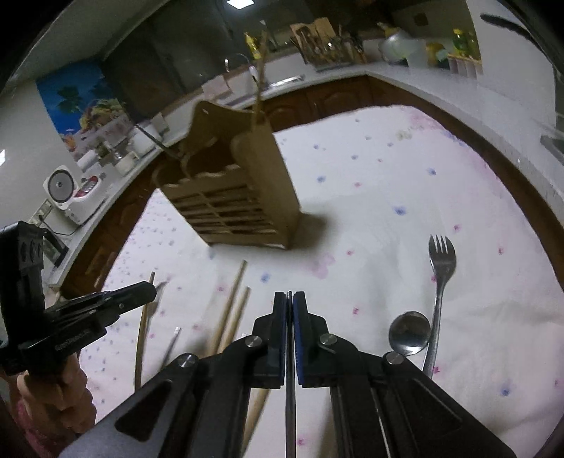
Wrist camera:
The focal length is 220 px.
From the look of it, the surface at <150, 107> is 160.3 centimeters from the camera.
Behind the surface at <459, 316>, at a greater camera distance, sits the surface at <197, 183>, by 8.2 centimeters.
Measured from the camera, the closer of the surface at <132, 277> and the surface at <300, 129> is the surface at <132, 277>.
The surface at <132, 277> and the surface at <300, 129> sit about 50.2 centimeters from each other.
Looking at the surface at <323, 72> and the surface at <467, 295>, what sits nearer the lens is the surface at <467, 295>.
